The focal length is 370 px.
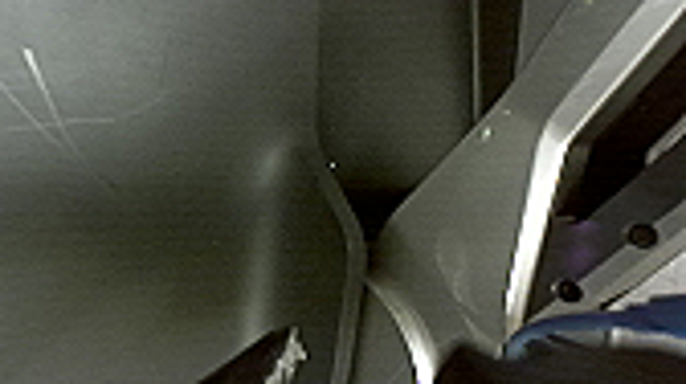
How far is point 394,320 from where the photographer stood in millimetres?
165

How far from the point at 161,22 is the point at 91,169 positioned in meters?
0.065

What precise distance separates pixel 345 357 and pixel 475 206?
0.312 ft

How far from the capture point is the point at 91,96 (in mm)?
139

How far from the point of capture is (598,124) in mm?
136

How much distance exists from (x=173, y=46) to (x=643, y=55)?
173 mm

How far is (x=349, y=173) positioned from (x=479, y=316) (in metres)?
0.131

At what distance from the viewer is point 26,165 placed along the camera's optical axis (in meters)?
0.130

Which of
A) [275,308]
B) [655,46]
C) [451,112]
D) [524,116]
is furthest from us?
[451,112]

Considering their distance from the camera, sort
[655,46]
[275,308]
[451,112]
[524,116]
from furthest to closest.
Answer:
1. [451,112]
2. [275,308]
3. [524,116]
4. [655,46]

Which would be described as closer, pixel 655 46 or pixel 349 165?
pixel 655 46

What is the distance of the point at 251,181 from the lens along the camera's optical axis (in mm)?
178

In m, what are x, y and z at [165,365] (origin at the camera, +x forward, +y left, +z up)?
(0.166, 0.078, -0.074)

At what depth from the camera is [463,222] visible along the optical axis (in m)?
0.155

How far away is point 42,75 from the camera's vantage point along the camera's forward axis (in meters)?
0.130

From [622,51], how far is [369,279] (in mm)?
131

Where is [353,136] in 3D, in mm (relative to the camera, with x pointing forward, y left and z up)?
(248, -10, 44)

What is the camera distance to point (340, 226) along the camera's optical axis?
16.9 cm

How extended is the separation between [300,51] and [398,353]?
0.154 meters

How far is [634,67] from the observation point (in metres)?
0.121

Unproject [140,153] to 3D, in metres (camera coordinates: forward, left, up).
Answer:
(0.151, 0.081, 0.020)

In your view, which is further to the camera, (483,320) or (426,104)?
(426,104)

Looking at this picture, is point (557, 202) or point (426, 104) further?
point (426, 104)
